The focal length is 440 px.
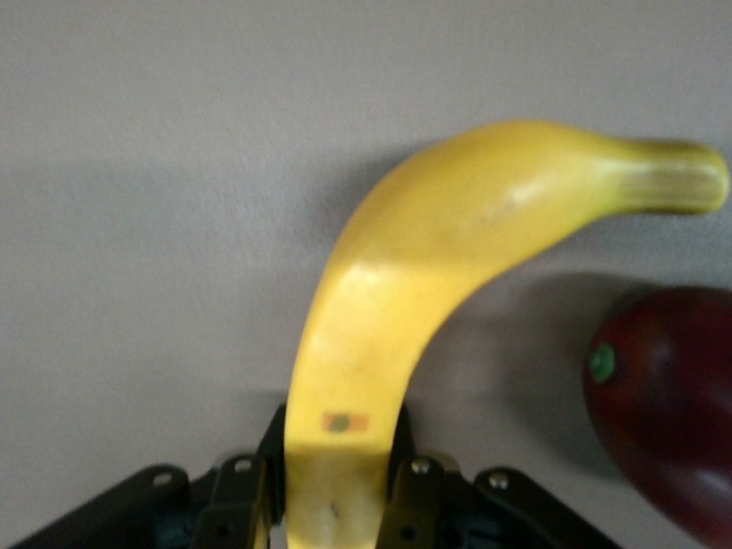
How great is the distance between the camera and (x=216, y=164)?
0.492 feet

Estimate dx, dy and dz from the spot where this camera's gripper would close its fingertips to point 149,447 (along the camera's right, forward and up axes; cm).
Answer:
(-7.6, 0.8, -0.4)

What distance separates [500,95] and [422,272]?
6.6 centimetres

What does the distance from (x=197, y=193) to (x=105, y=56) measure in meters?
0.055

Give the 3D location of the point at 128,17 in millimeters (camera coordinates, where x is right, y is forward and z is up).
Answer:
(-80, 146, 87)

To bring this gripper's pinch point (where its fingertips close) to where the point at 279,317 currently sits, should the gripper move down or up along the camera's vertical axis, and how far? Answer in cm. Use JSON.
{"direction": "up", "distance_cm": 4.9}

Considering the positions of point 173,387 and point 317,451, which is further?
point 173,387

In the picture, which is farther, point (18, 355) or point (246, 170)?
point (18, 355)

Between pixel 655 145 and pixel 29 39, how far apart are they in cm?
20.0

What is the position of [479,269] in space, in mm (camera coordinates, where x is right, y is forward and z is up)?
(27, 110, 2)

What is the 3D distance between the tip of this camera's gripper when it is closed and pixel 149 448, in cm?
7.7

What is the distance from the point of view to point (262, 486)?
0.109 meters

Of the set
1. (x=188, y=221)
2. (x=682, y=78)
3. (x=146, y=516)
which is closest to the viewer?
(x=146, y=516)

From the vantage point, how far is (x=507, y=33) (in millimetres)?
131

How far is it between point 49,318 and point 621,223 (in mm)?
206

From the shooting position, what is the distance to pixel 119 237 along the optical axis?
0.160m

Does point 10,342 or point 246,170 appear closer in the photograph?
point 246,170

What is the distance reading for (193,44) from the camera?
0.145 meters

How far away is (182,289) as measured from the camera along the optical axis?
0.159m

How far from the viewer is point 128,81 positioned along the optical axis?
0.492 feet

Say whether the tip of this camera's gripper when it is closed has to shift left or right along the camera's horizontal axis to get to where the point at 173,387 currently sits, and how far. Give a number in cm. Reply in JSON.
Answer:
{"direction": "left", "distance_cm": 6.4}

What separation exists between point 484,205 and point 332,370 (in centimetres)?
5.5

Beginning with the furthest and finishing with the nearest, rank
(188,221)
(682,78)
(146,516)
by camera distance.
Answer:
1. (188,221)
2. (682,78)
3. (146,516)

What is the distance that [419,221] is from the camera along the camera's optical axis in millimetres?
105

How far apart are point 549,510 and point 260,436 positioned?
0.105m

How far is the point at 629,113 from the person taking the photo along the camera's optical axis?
5.11 inches

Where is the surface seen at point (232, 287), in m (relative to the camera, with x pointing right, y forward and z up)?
(-0.048, 0.157, -0.003)
